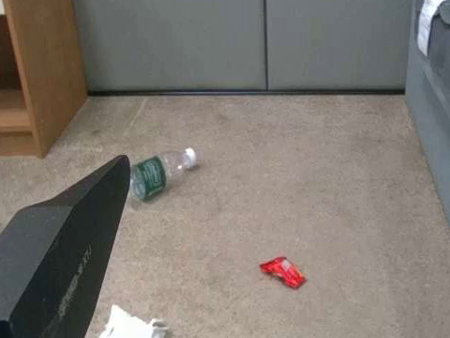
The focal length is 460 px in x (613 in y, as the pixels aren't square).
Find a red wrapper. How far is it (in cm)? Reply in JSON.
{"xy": [279, 266], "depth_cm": 80.1}
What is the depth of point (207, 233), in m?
0.883
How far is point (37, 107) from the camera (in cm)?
108.8
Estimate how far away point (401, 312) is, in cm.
72.7
